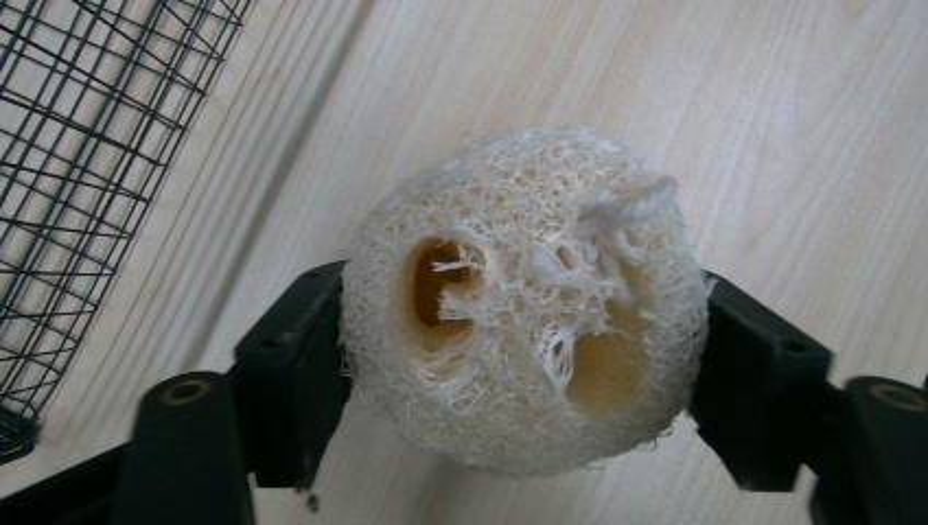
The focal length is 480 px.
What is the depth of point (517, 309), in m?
0.065
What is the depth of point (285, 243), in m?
0.156
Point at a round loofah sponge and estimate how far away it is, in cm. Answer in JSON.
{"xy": [524, 300], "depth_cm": 6.5}
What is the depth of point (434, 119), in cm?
15.8
